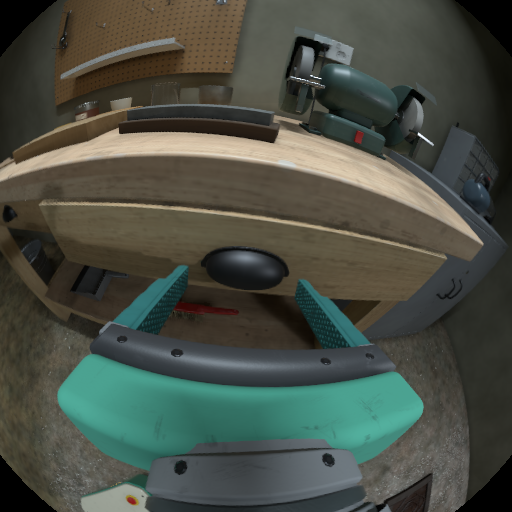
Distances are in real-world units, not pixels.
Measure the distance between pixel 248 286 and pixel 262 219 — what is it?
0.072 metres

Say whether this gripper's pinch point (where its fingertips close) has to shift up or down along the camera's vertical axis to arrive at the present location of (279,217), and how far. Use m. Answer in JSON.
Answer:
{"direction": "up", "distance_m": 0.066}

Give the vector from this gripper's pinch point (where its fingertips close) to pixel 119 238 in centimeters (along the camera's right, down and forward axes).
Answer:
(-14.9, -5.0, -1.2)

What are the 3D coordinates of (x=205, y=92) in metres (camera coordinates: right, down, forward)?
(-0.124, -0.402, 0.350)

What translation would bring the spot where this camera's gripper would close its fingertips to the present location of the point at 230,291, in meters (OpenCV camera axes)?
(-0.092, 0.118, 0.590)

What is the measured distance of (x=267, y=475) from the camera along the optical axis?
0.020m

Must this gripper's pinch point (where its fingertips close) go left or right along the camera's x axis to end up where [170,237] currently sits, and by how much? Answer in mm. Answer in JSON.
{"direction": "left", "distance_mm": 76}

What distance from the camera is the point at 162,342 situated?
66 millimetres

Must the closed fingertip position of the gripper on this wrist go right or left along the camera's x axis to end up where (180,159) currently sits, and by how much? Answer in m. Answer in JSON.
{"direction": "left", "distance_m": 0.047}

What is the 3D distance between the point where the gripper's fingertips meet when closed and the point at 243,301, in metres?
0.588

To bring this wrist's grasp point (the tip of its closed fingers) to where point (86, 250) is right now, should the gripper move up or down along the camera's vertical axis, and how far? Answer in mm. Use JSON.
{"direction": "up", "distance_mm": 37}

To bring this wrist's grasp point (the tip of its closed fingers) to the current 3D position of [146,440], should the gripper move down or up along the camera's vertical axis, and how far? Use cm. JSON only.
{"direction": "down", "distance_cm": 1.6}

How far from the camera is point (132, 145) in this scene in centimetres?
14.6

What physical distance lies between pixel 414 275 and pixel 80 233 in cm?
48.9

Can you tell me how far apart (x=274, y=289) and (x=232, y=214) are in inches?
4.86

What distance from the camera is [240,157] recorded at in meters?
0.140

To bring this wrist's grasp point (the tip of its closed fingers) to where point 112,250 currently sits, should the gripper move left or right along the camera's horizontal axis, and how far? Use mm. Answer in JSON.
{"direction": "left", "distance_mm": 174}

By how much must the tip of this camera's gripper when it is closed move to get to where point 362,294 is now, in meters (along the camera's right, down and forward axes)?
(0.177, 0.030, 0.060)

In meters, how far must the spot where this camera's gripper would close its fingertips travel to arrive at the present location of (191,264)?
0.067

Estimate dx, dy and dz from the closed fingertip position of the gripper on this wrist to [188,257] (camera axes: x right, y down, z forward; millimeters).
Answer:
(-63, -28, 8)
